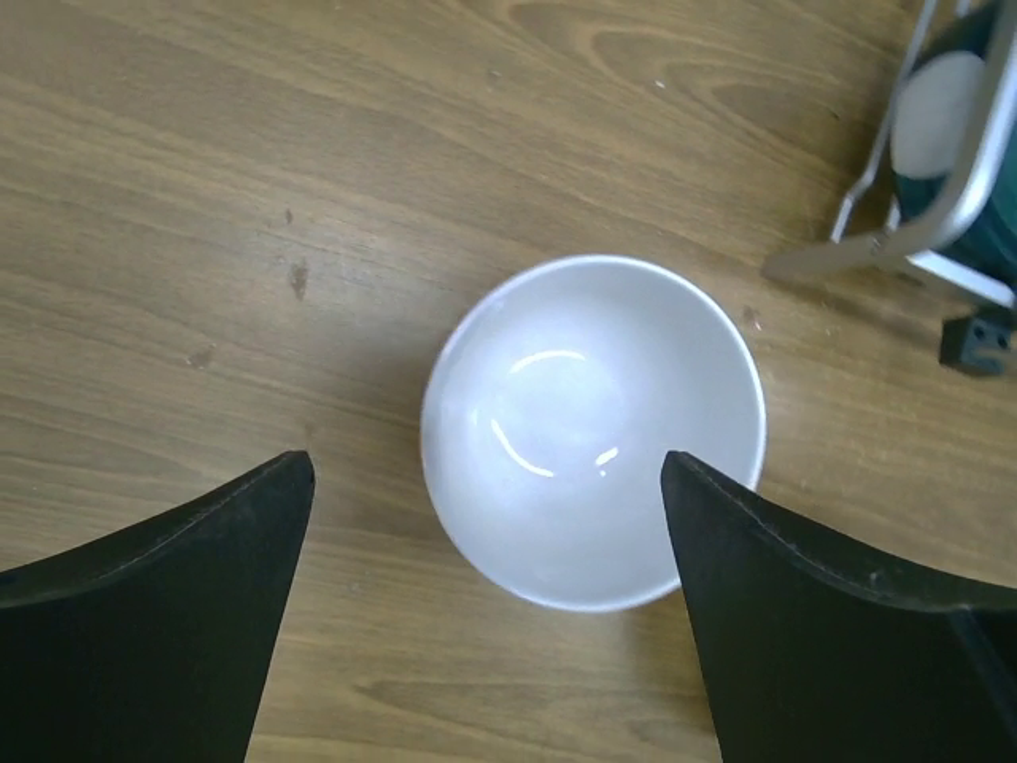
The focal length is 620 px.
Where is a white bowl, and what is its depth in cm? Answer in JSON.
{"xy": [595, 364], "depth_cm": 24.2}
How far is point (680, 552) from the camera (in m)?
0.136
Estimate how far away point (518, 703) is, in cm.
26.9
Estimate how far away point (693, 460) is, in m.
0.135
